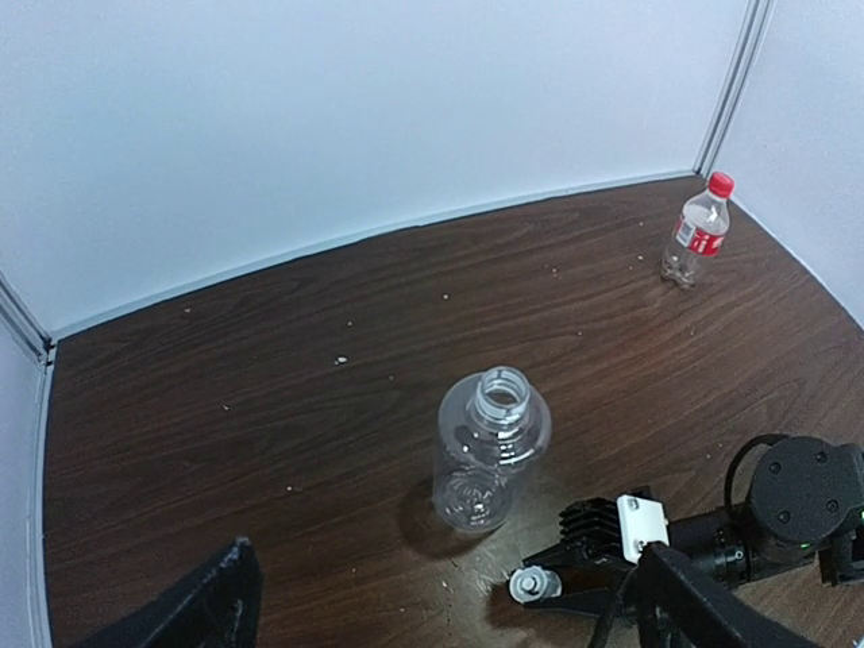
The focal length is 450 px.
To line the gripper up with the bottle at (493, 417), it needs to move 2 cm to the right.
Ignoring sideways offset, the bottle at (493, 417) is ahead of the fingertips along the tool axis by 13 cm.
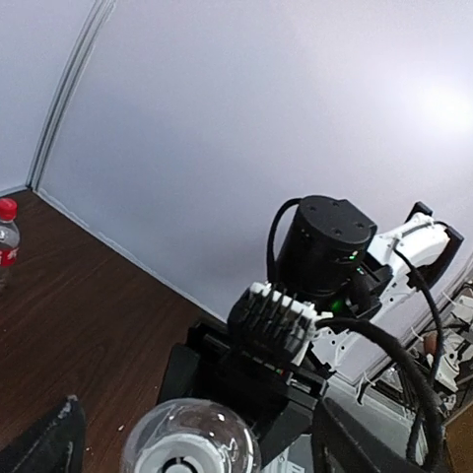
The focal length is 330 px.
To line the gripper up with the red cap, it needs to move 27 cm to the left.
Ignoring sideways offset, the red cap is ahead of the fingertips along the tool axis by 33 cm.
